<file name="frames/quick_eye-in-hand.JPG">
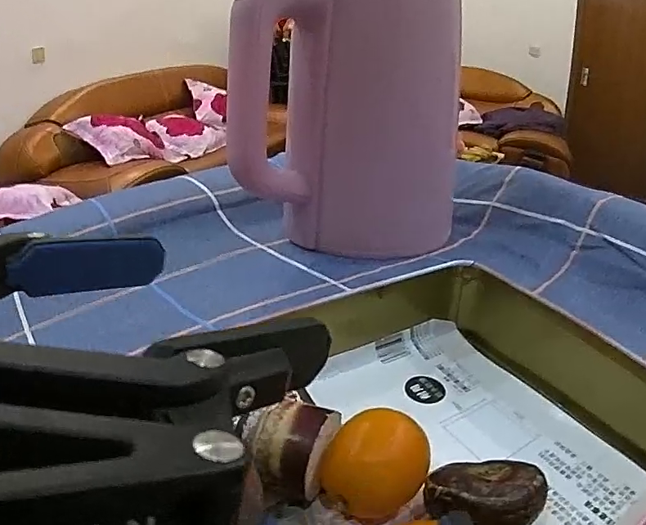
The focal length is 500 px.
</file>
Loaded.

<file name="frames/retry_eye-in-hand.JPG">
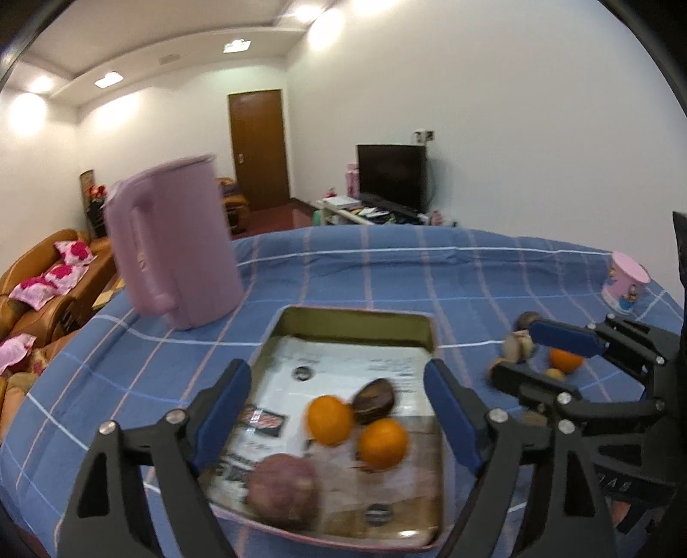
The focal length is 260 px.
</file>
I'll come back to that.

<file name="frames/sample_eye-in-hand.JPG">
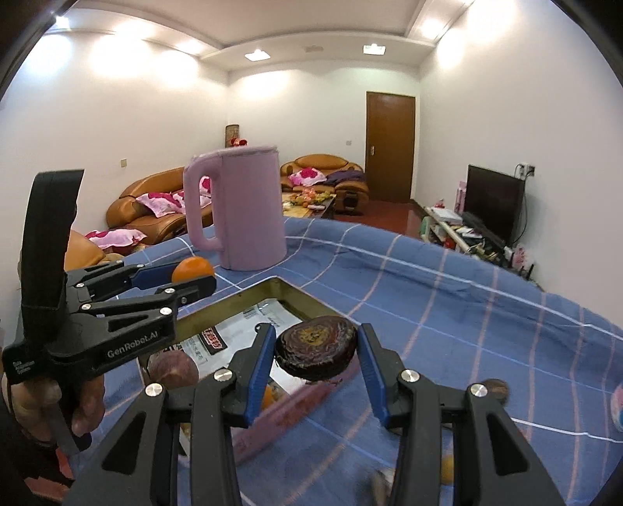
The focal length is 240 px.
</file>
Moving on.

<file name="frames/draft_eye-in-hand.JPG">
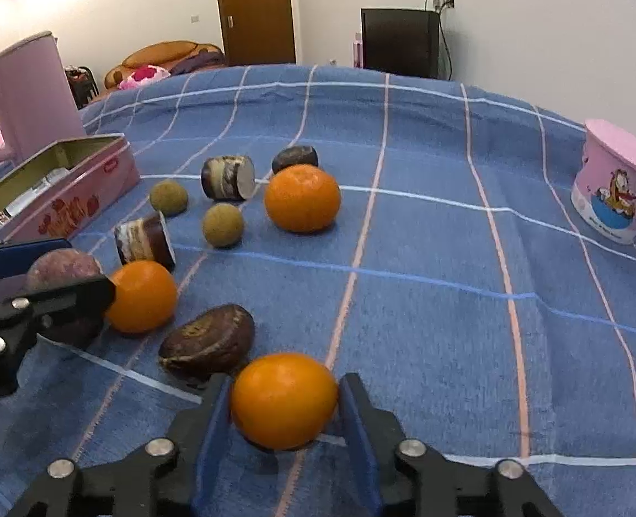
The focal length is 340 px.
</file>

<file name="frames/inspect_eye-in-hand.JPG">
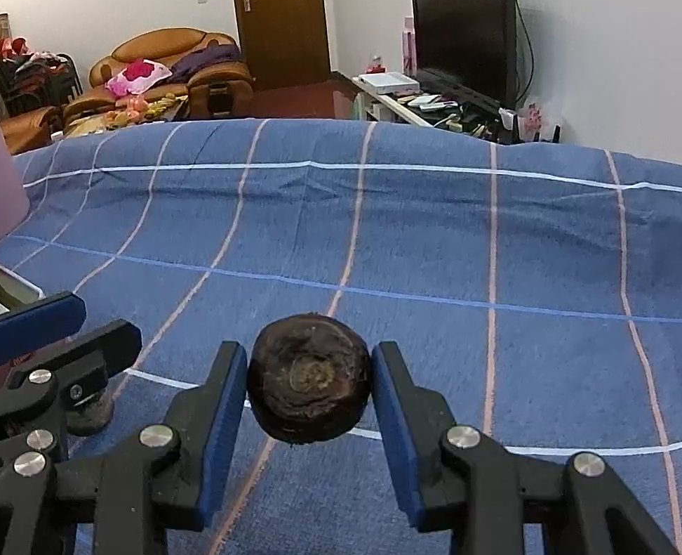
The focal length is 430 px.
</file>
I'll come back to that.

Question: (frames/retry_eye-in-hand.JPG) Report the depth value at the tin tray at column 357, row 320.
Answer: about 256 millimeters

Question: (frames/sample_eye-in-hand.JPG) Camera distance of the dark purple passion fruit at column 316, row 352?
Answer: about 105 millimeters

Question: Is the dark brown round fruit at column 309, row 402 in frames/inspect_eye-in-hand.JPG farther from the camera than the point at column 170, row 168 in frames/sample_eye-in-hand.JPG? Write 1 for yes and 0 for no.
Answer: 0

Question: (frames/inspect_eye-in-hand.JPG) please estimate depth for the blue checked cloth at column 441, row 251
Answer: about 263 millimeters

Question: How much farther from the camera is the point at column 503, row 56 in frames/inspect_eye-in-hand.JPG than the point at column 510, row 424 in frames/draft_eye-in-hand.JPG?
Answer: 1154 millimeters

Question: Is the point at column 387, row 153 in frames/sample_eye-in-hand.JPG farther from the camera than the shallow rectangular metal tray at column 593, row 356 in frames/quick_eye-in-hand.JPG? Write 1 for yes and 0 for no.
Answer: 1

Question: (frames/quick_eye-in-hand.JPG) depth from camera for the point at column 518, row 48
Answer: about 3679 millimeters

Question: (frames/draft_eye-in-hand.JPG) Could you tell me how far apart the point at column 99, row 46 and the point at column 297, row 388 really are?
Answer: about 4658 millimeters

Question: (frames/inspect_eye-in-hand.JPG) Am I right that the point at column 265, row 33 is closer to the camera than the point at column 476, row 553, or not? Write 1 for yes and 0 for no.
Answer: 0

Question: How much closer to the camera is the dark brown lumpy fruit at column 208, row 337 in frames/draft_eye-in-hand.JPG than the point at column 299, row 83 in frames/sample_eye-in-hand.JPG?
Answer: 3230 millimeters

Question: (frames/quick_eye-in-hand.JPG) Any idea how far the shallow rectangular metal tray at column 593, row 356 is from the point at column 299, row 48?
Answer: about 269 millimeters

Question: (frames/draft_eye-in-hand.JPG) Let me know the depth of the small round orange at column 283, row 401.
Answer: about 97 millimeters

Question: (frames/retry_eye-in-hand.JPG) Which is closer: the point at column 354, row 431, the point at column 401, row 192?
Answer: the point at column 354, row 431

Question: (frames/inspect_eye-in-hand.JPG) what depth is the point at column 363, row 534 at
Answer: about 139 millimeters

